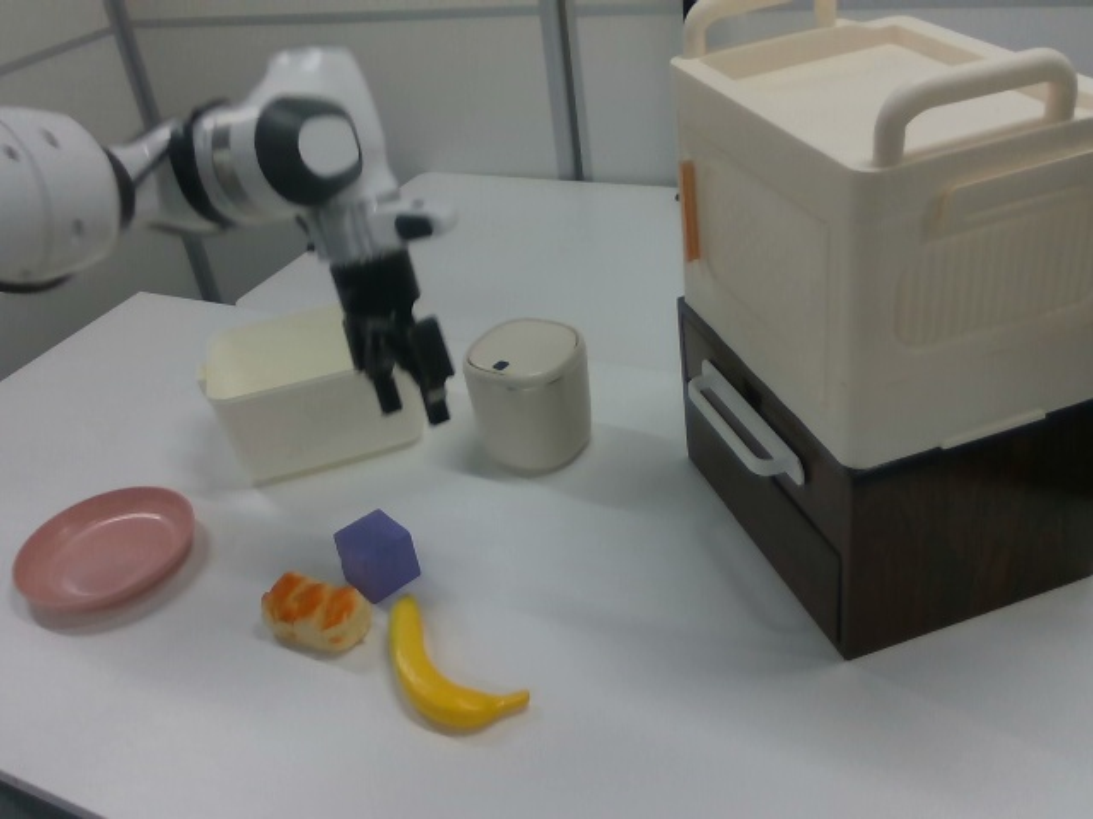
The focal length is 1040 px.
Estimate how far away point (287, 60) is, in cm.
86.0
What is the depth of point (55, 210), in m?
0.609
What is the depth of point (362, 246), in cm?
90.9
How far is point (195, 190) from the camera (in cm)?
83.3
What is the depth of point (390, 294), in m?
0.933
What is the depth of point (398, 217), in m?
0.906
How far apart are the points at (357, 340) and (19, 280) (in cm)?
42.6
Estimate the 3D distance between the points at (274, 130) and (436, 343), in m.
0.232
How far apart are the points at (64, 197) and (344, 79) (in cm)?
33.0
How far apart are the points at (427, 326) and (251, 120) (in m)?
0.229
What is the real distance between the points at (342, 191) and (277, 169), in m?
0.095
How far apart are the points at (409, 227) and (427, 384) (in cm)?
14.0
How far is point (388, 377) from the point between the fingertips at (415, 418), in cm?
5.8
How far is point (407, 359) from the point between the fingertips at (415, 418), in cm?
7.0
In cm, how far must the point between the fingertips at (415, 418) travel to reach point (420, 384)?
7.2
